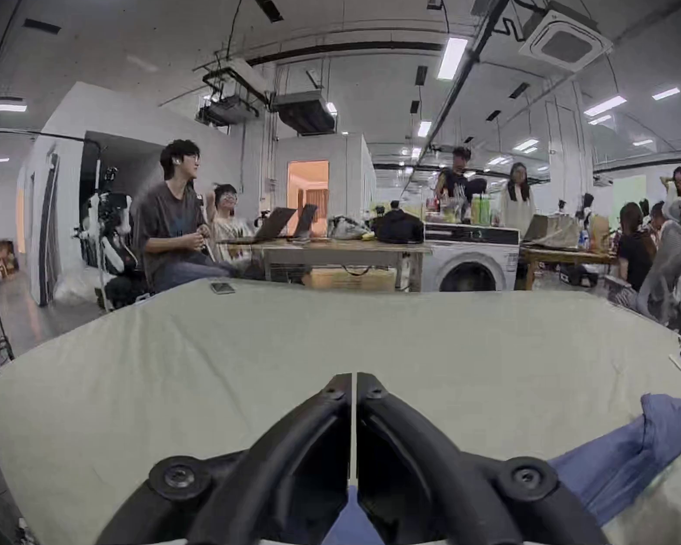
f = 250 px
Operator: How far is point (384, 251) from where the picture was taken? Give it in metres.
Robot: Maybe 1.09 m.
Operator: How far is point (190, 173) from where the picture was taken? Give it in metres.
Robot: Maybe 1.20 m.
Operator: How far is point (398, 155) from where the picture was taken? Give it in metres.
Robot: Maybe 7.48 m.
Operator: How far is point (239, 200) from where the picture was taken? Give it in metres.
Robot: Maybe 5.67 m.
Operator: How far is point (234, 370) from where the picture was taken? Give it in metres.
Robot: Maybe 0.41 m.
